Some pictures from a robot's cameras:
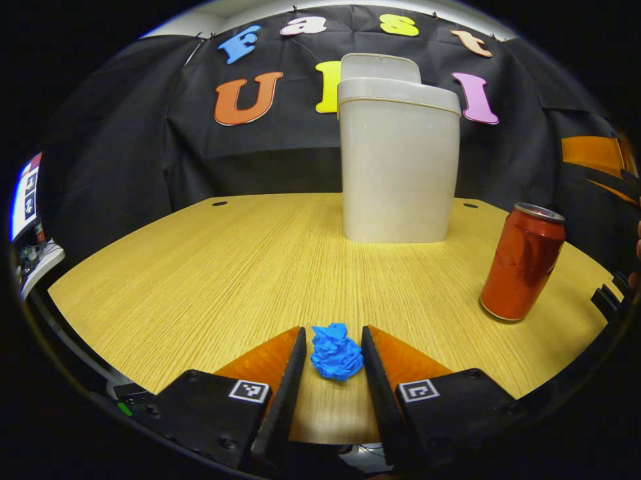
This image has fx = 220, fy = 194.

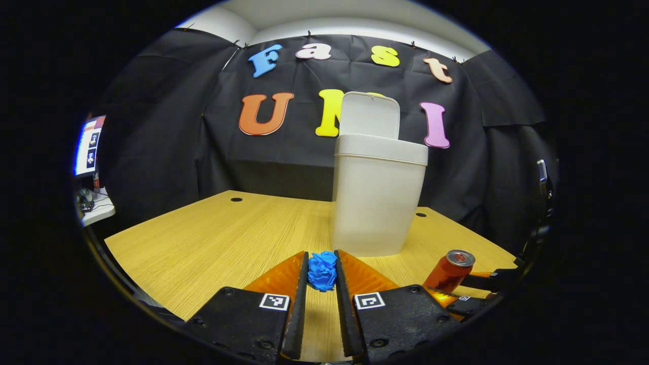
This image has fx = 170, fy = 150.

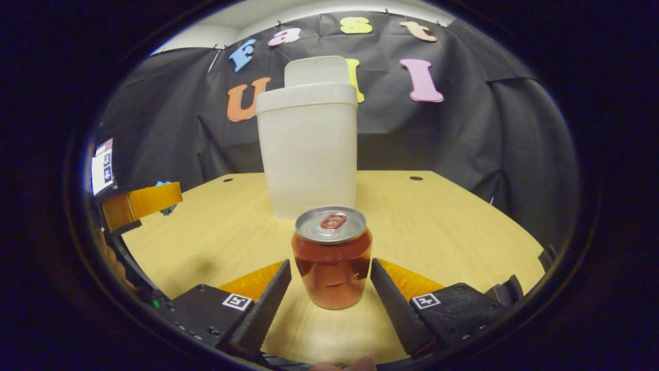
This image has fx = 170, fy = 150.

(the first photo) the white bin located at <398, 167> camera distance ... 0.26 metres
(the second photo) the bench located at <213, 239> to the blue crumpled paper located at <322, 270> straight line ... 0.33 metres
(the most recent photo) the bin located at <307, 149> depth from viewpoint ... 0.29 metres
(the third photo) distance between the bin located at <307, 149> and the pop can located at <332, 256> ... 0.23 metres
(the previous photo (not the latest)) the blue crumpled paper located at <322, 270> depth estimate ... 0.11 metres
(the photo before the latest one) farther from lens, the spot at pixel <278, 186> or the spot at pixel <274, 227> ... the spot at pixel <278, 186>
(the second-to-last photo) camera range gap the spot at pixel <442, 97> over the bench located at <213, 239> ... 0.30 metres
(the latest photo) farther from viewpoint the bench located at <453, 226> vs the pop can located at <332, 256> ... the bench
